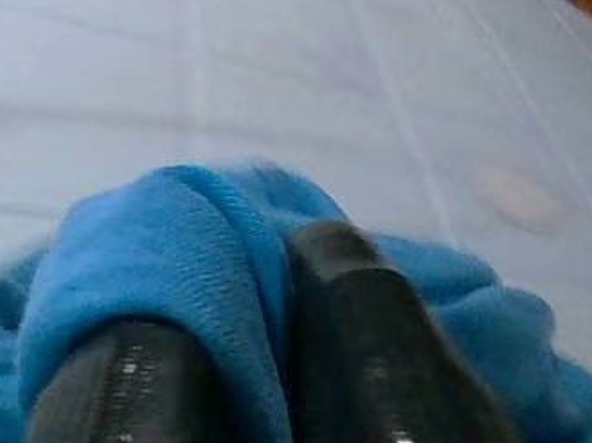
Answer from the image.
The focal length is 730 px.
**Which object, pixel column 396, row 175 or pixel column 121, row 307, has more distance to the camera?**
Pixel column 396, row 175, I'd say.

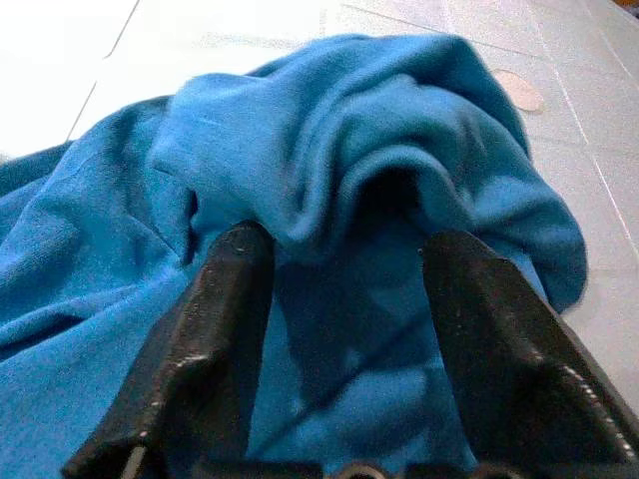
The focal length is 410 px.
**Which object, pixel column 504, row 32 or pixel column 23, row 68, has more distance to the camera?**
Pixel column 504, row 32, I'd say.

